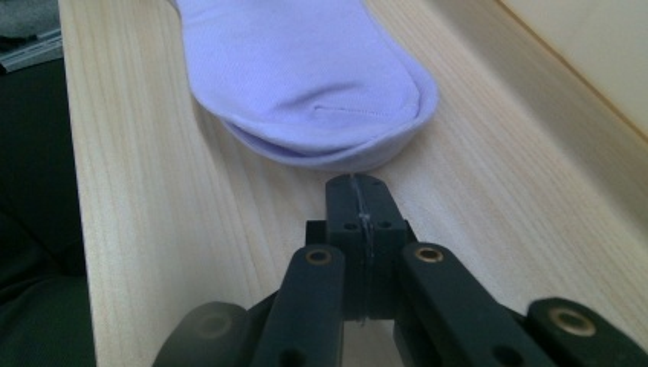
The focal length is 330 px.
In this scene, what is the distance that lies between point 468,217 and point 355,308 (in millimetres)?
59

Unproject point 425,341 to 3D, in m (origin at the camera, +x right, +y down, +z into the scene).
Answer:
(0.019, 0.030, 0.062)

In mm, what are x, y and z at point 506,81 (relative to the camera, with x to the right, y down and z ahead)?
(75, -42, 135)

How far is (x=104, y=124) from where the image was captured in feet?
0.46

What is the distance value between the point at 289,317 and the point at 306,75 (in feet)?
0.33

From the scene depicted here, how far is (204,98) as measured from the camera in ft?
0.37

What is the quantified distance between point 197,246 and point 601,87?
159 millimetres

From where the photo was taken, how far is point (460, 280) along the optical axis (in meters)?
0.06

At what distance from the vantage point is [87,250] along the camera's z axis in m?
0.12

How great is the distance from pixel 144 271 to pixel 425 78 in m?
0.13

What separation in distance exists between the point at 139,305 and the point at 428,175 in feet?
0.35

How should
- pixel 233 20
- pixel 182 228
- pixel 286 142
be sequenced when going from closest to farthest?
pixel 286 142 < pixel 182 228 < pixel 233 20

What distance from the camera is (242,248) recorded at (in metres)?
0.11

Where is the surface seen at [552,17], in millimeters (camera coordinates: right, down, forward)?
(90, -65, 129)

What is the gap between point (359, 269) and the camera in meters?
0.07

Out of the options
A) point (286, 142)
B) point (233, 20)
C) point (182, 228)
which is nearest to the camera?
point (286, 142)

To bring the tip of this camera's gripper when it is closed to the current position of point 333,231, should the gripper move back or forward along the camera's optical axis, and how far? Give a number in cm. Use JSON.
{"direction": "back", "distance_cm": 3.9}

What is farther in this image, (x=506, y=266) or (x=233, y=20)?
(x=233, y=20)

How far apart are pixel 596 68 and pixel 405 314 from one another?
0.395ft

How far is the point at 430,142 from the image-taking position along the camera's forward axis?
126 millimetres

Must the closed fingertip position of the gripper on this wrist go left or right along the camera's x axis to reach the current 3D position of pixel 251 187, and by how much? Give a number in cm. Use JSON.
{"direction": "left", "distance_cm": 3.6}

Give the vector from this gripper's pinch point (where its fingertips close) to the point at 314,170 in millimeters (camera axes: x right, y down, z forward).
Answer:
(-12, -13, 12)

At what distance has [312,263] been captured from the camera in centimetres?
6.5

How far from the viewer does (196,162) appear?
0.13 meters

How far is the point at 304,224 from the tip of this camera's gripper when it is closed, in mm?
17

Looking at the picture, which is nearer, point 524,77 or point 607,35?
point 607,35
